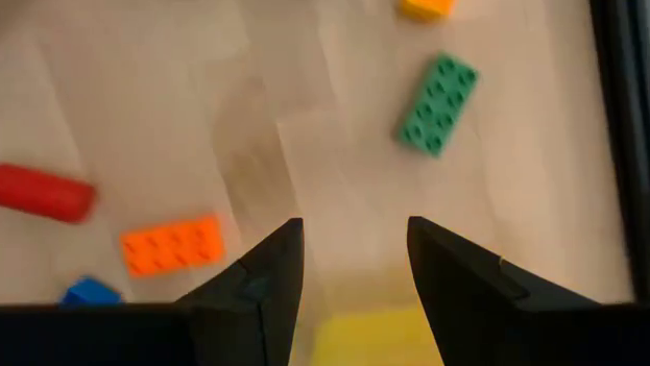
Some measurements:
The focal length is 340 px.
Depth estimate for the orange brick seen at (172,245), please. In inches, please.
9.1 inches
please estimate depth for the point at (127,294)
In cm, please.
25.7 centimeters
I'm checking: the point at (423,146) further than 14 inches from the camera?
no
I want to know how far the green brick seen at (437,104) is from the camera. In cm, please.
22.8 centimeters
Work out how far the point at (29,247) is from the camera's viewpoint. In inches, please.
9.7 inches
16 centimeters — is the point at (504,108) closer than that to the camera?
no
